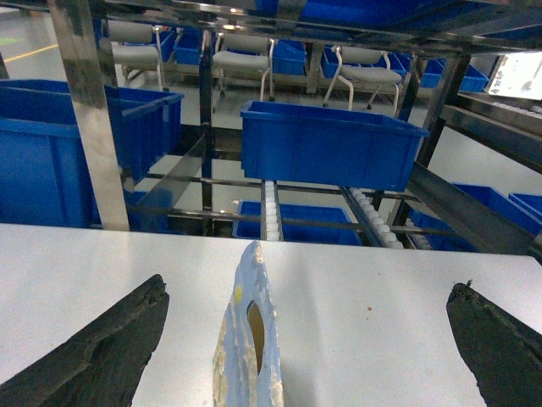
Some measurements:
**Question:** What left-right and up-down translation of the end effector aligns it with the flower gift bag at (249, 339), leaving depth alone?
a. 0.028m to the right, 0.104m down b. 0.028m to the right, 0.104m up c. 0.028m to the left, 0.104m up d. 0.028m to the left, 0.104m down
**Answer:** d.

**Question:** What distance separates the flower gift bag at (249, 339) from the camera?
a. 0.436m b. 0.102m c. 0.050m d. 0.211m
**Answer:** d.

